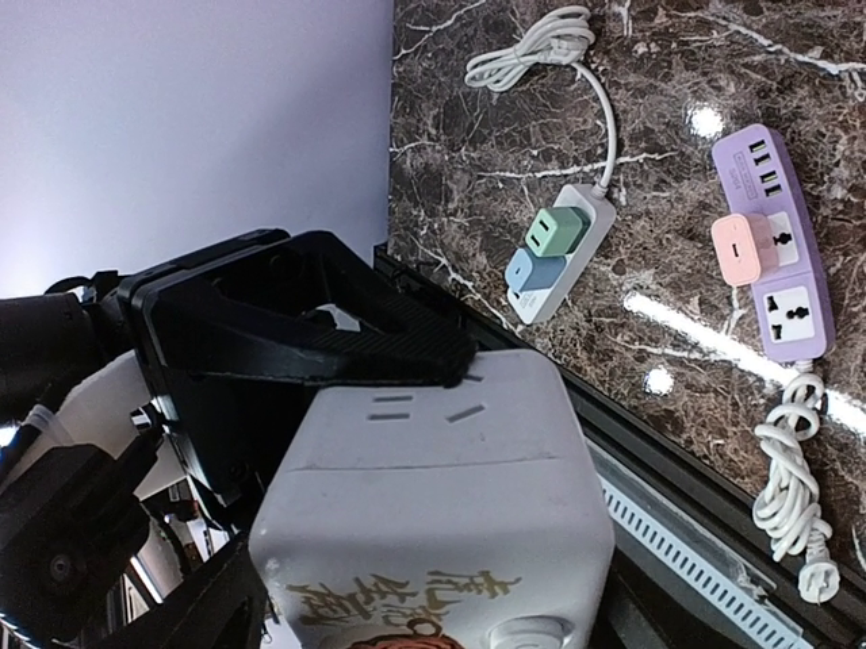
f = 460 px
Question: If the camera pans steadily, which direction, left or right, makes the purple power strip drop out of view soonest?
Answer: left

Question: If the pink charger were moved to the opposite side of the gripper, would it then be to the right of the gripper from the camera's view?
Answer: no

